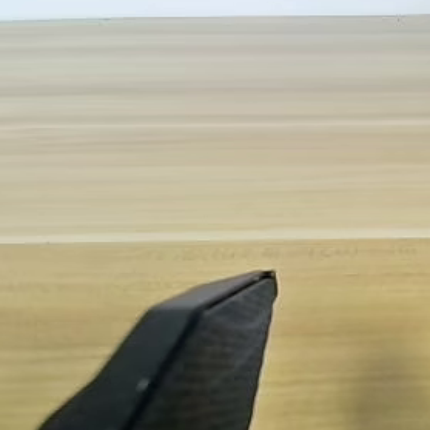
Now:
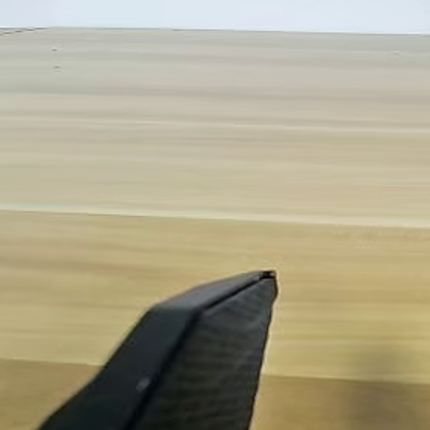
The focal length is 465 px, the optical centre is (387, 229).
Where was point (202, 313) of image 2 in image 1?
on the gripper
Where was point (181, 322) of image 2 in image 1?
on the gripper
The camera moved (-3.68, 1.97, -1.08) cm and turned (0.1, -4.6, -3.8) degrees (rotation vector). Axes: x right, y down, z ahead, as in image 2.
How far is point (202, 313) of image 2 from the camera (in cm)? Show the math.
Same point in image 1: it moves with the camera, so can't triangulate
Estimated depth ≈ 7.0 cm
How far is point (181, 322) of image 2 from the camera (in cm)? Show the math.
Same point in image 1: it moves with the camera, so can't triangulate
Estimated depth ≈ 6.8 cm
